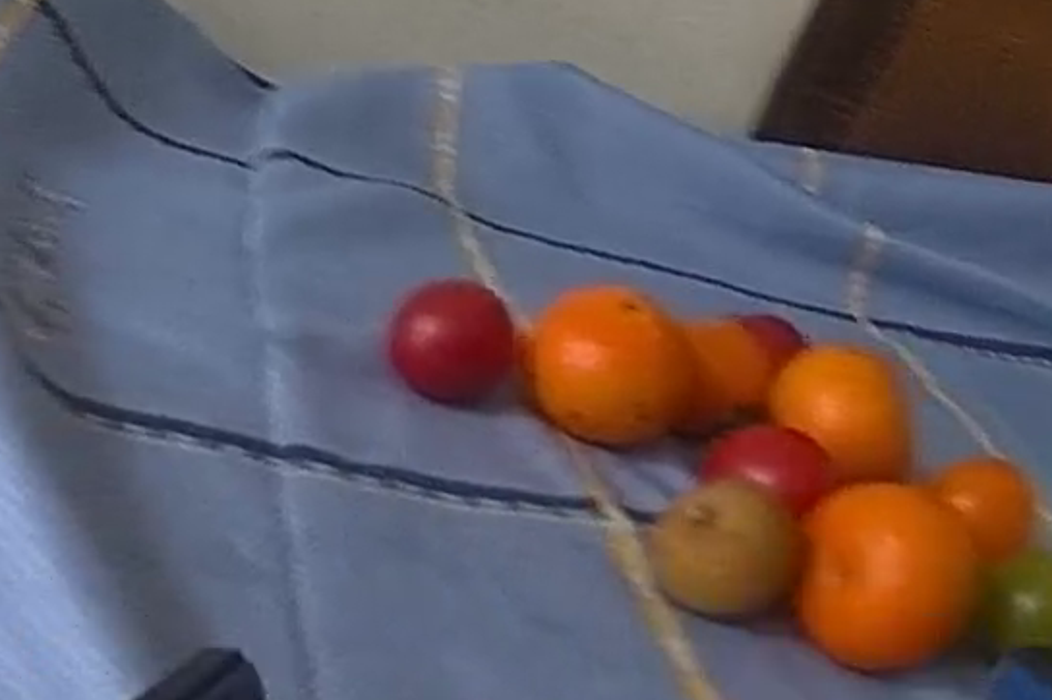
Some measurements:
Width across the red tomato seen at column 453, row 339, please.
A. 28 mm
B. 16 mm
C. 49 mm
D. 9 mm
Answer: A.
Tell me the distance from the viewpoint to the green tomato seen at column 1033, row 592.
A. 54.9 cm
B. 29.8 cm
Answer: B.
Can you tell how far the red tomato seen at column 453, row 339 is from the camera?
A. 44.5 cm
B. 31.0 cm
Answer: B.
